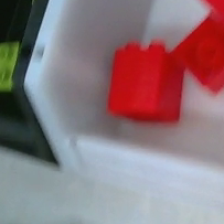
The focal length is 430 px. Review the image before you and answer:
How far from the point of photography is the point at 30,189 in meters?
0.316

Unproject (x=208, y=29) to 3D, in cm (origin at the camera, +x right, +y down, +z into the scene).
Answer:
(5.4, -4.6, 23.8)

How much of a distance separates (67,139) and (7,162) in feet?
0.343

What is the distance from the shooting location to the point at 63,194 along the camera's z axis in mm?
300

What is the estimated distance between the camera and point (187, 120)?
10.22 inches

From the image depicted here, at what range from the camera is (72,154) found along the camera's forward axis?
249 millimetres

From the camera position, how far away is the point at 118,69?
0.255 meters

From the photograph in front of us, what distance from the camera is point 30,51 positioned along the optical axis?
0.233 meters

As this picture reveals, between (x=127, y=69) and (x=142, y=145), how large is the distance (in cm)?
5.1

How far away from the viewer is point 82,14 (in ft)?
0.783

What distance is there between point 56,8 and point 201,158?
0.374 feet

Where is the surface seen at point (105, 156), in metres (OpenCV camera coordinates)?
(-0.003, 0.024, 0.236)

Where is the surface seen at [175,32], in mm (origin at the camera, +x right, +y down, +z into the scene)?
(41, -51, 278)

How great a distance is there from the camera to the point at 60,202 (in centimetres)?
30.0

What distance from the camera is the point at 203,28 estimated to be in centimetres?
23.9

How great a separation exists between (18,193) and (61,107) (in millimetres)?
110

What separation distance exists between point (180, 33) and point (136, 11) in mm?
31
